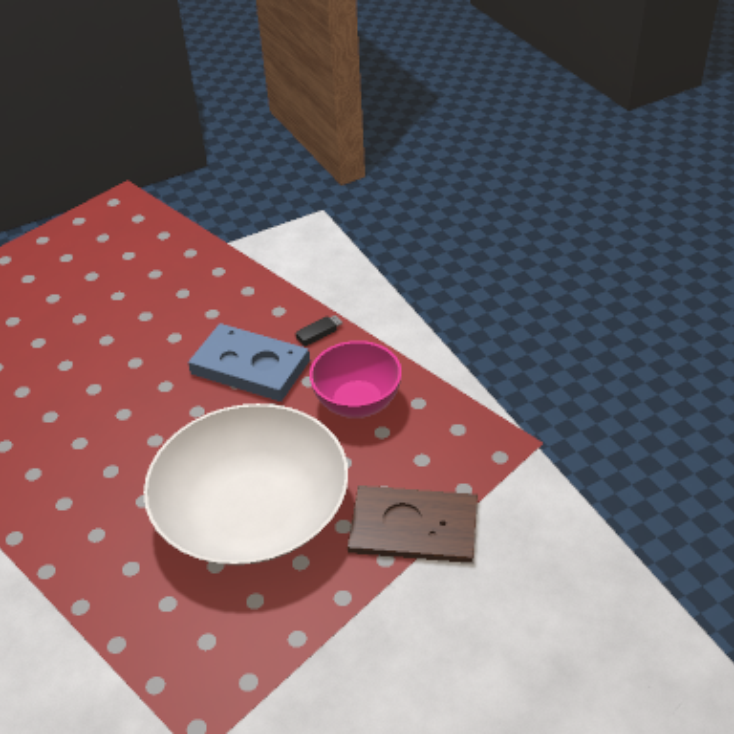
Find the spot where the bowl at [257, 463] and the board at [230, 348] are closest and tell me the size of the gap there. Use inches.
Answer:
1.9 inches
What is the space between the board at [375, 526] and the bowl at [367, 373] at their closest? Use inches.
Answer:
2.9 inches
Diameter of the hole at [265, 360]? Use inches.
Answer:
1.1 inches
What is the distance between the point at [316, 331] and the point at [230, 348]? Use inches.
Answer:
3.6 inches
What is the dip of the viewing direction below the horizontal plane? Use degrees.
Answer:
44°
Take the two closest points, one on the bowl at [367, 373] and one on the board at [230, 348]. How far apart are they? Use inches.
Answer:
1.1 inches
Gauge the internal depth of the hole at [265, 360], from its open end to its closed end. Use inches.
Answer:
0.3 inches
